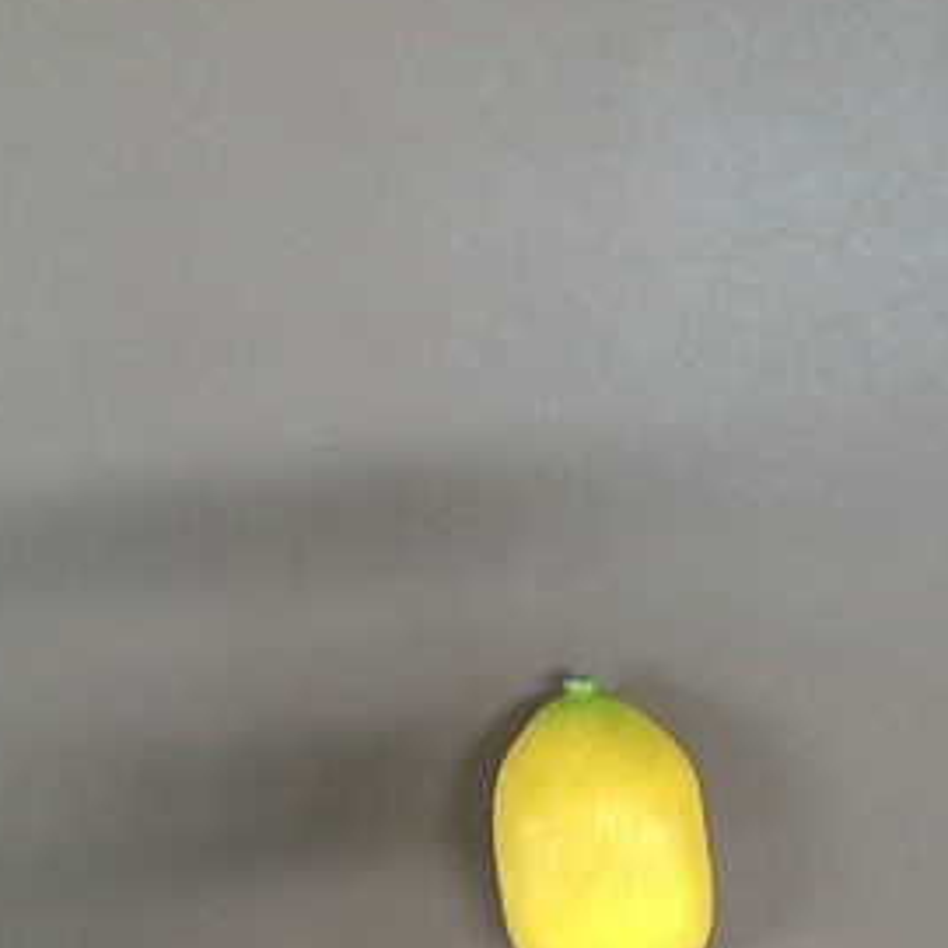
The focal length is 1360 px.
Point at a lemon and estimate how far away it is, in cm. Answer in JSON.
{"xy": [599, 795], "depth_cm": 35.8}
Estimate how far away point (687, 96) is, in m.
0.388
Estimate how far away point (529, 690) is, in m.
0.409
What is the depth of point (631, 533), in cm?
40.3
